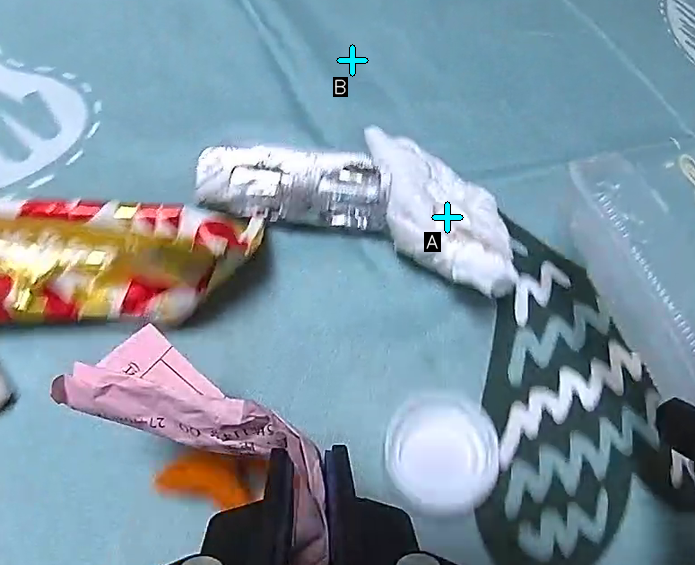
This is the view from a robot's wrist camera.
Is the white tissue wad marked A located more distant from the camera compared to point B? No.
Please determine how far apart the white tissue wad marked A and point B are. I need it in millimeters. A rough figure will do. 130 mm.
